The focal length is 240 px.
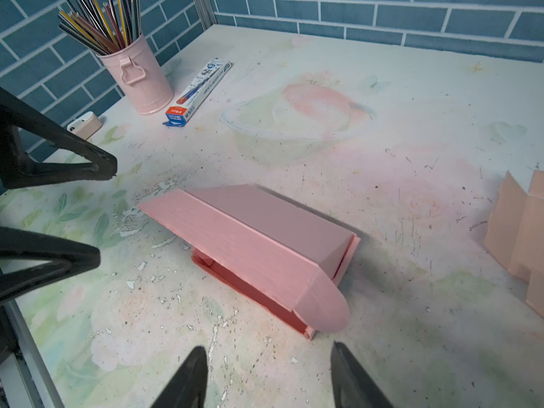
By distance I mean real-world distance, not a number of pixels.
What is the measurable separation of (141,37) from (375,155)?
18.00 inches

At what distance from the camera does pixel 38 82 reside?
521 millimetres

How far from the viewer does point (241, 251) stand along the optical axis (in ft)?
0.53

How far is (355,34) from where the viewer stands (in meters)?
0.56

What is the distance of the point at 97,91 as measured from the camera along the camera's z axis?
2.005ft

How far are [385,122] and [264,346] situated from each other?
13.38 inches

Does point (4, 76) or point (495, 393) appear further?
point (4, 76)

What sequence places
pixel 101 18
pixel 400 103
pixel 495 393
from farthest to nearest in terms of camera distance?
pixel 101 18, pixel 400 103, pixel 495 393

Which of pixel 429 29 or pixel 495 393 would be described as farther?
pixel 429 29

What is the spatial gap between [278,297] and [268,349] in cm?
13.7

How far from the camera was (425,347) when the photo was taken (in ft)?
0.71

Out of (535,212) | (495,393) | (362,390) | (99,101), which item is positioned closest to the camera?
(362,390)

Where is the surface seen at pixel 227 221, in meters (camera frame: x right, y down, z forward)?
(-0.034, 0.013, 0.186)

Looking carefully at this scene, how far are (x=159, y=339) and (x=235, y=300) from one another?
0.312ft

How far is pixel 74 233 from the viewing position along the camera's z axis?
382 mm

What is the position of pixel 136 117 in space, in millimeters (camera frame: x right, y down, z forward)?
(-299, -176, 536)

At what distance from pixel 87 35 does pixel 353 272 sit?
1.884 feet

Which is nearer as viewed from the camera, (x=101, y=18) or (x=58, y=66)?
(x=101, y=18)

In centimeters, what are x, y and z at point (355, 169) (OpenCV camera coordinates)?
(11.5, -4.4, 34.3)

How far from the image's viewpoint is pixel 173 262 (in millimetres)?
316

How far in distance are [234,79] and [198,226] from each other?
17.59 inches

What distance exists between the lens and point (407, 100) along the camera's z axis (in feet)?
1.31

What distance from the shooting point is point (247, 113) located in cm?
46.4
